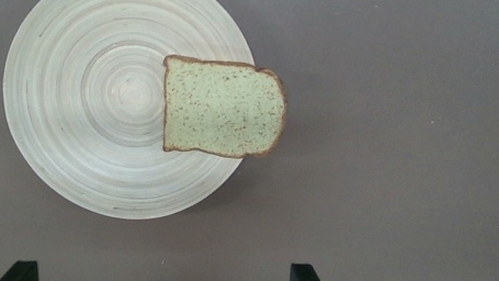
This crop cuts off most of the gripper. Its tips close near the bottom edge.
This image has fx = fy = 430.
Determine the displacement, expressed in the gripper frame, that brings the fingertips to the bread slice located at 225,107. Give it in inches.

The gripper should go 1.8 inches right, 1.5 inches up and 12.7 inches forward.

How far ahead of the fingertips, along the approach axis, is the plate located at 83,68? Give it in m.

Something like 0.359 metres.

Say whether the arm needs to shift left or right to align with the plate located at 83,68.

For the plate located at 83,68, it's left.

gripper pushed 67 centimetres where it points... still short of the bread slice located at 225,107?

no

